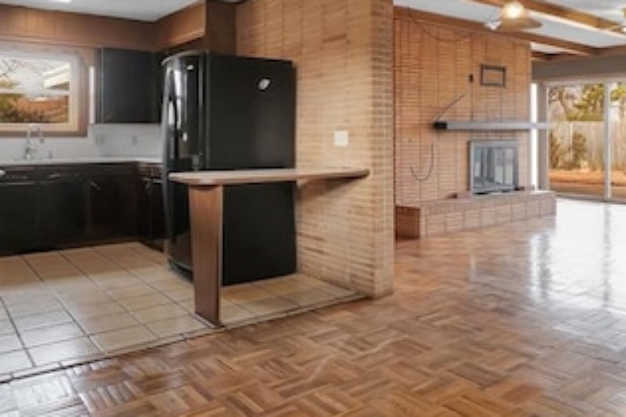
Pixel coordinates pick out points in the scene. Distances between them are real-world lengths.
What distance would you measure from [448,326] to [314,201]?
5.35 ft

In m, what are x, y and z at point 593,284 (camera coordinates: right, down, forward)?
(2.13, 0.58, 4.18)

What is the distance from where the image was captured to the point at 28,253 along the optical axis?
6.01m

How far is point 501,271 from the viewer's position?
4734 millimetres

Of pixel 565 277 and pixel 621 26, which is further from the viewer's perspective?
pixel 621 26

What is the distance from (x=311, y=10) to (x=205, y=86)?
1041 mm

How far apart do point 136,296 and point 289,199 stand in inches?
52.1

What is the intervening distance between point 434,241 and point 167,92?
3.16 meters

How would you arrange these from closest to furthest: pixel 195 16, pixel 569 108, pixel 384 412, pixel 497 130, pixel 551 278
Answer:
pixel 384 412
pixel 551 278
pixel 195 16
pixel 497 130
pixel 569 108

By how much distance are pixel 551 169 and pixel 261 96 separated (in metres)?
7.54

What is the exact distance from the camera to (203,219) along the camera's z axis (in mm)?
3693

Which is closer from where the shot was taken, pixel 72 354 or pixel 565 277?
pixel 72 354

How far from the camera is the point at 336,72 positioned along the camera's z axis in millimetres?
4301

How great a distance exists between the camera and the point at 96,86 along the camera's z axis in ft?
21.7

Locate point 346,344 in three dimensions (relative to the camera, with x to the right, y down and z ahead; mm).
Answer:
(207, 725, 3255)

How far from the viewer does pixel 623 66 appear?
27.4 feet

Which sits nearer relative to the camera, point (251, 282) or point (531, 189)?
point (251, 282)

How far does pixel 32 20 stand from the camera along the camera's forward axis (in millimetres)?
6133

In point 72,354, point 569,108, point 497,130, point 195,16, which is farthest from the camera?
point 569,108

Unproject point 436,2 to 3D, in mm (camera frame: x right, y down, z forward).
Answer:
(1380, -2297, 6024)

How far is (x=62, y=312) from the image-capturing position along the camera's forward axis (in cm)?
405

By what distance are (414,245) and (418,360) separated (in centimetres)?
312

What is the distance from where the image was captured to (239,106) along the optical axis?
4594 millimetres
